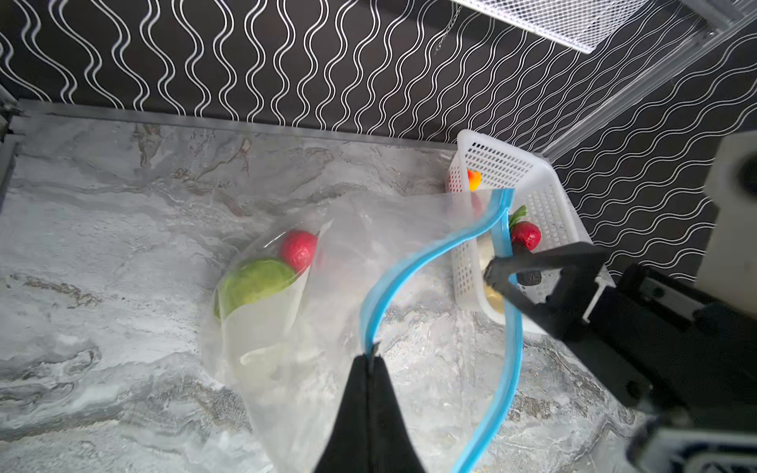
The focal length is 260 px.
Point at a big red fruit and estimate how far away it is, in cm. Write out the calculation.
Pixel: (301, 242)
Endpoints: (290, 265), (307, 231)
Apparent size = √((307 - 290)² + (265 - 231)²) = 38 px
Real size ≈ 5.5 cm
Depth = focal length × real size / apparent size = 260 × 5.5 / 38 = 37.6 cm
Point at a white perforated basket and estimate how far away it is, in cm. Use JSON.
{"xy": [508, 166], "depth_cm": 59.0}
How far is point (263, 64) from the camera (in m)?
0.420
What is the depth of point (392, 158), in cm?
57.1
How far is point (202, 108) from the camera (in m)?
0.457
